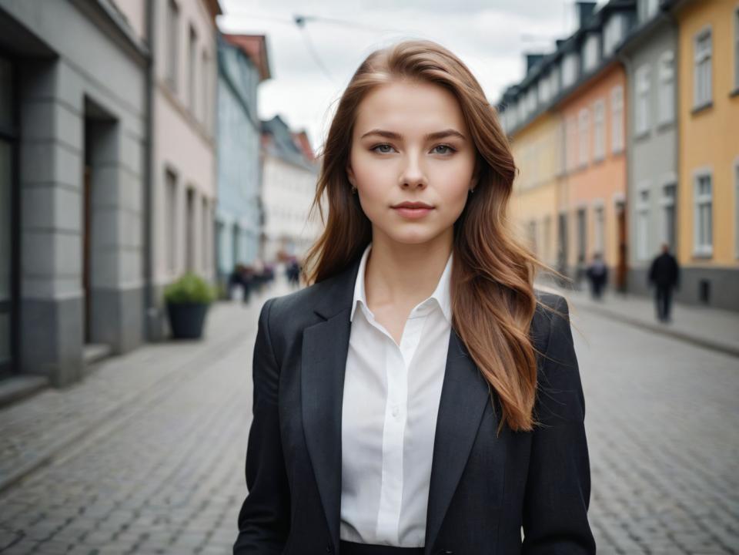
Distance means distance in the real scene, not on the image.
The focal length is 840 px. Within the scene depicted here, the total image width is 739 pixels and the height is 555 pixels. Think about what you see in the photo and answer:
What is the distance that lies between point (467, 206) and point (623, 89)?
94.5 ft

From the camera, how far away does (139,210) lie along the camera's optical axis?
1373 cm

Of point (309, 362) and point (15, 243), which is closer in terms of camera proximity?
point (309, 362)

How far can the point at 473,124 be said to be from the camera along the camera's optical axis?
6.11 feet

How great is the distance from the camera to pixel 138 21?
13383 millimetres

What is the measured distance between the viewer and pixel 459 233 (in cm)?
210

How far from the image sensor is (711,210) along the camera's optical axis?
69.3 ft

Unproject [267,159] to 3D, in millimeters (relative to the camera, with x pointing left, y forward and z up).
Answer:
(8046, 65875, 9321)

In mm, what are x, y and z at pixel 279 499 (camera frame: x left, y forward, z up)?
(215, 1985, -526)

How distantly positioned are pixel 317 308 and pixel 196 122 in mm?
18726

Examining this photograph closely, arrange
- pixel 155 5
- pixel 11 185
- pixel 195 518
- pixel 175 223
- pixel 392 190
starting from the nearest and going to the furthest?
pixel 392 190
pixel 195 518
pixel 11 185
pixel 155 5
pixel 175 223

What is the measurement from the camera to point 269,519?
197cm

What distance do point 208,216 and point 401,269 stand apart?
73.3 feet

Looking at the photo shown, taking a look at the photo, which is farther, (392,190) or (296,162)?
(296,162)

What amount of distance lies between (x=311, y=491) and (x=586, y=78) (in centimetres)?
3286

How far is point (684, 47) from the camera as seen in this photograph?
2256 centimetres

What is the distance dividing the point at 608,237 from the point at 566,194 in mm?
7366

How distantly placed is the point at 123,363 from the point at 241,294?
17072 millimetres

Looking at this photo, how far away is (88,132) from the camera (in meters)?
12.0

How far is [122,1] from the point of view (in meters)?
12.2

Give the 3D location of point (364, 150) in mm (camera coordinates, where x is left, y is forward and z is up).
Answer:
(11, 1880, 285)

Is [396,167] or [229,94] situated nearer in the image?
[396,167]

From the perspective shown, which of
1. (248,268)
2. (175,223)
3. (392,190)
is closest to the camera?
(392,190)
